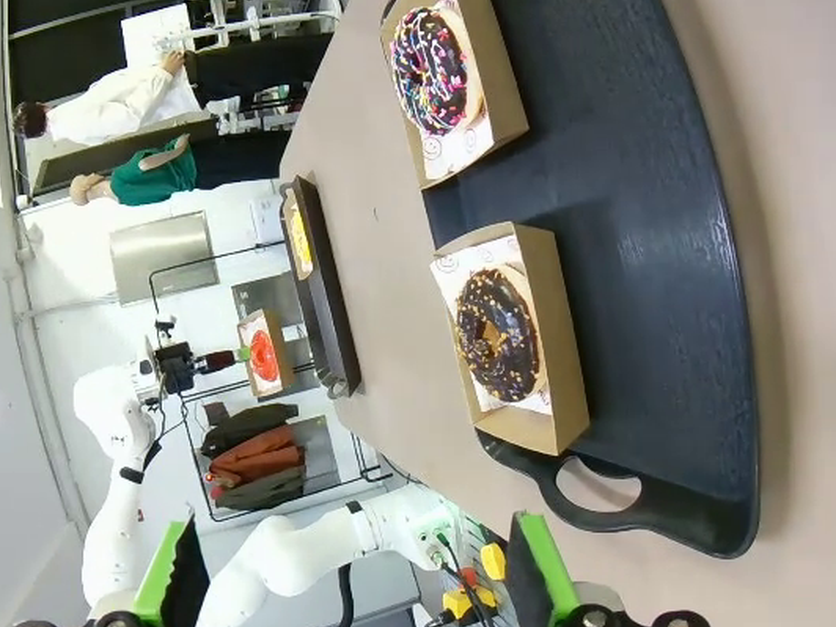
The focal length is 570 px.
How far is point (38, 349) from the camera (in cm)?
388.0
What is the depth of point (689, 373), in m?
0.251
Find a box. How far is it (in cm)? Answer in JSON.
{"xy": [440, 154], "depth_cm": 39.3}
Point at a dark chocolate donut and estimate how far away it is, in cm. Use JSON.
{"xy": [495, 330], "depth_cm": 37.4}
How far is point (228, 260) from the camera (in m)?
4.218
